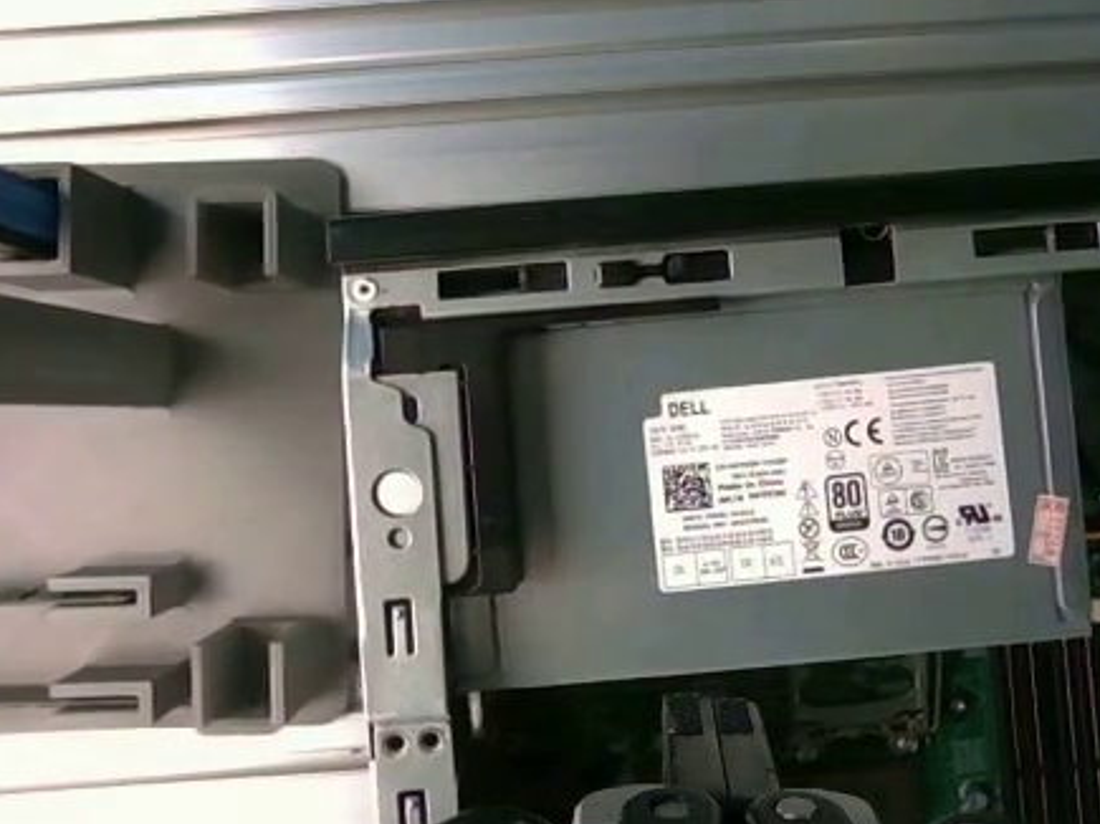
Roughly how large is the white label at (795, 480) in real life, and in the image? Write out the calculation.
Real size ≈ 7.7 cm
Endpoints: (649, 494), (1002, 461)
Size in the image = √((1002 - 649)² + (494 - 461)²) = 355 px
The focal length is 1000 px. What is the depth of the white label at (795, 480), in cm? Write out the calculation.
Distance from the camera = focal length · real size / size in the image = 1000 · 7.7 / 355 = 21.7 cm
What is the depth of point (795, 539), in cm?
21.6
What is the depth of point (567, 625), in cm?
21.4
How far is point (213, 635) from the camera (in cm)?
33.9
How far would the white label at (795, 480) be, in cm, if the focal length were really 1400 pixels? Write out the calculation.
Distance from the camera = focal length · real size / size in the image = 1400 · 7.7 / 355 = 30.4 cm
